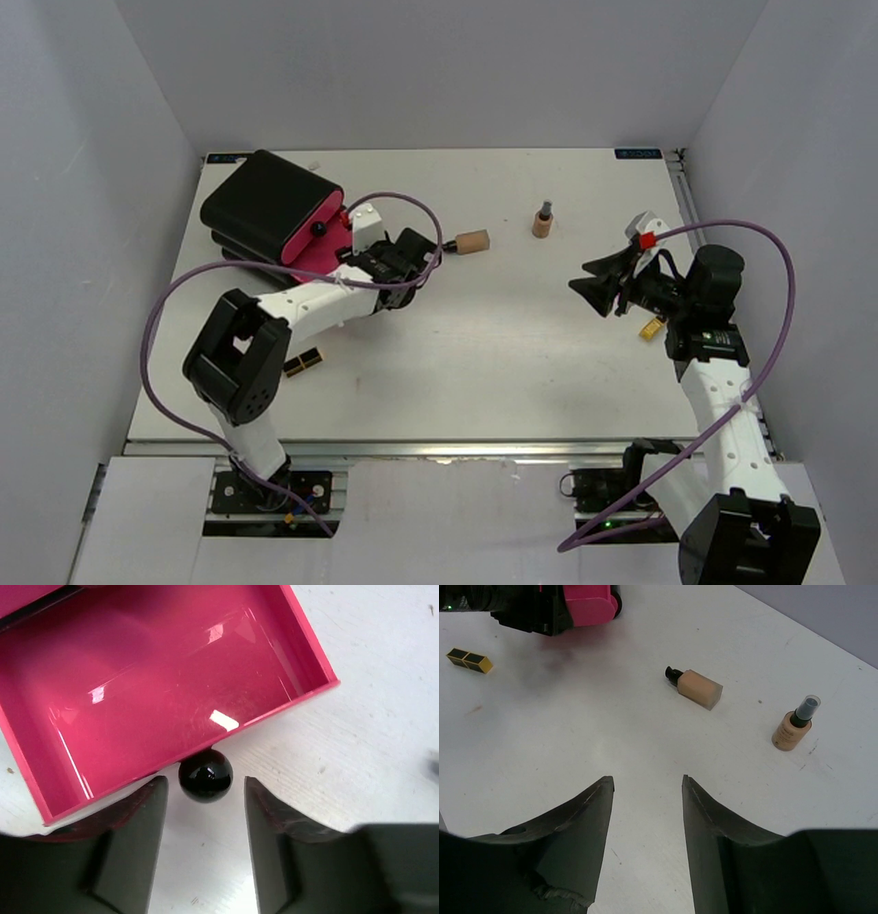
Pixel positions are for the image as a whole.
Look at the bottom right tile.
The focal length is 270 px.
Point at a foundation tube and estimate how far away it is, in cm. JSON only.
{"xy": [696, 688], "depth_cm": 42.6}
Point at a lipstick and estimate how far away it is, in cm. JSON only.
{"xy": [469, 660], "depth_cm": 47.8}
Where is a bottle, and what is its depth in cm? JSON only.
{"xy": [795, 725], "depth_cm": 35.7}
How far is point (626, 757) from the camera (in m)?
0.400
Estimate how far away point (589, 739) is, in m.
0.416
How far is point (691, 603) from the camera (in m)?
0.576
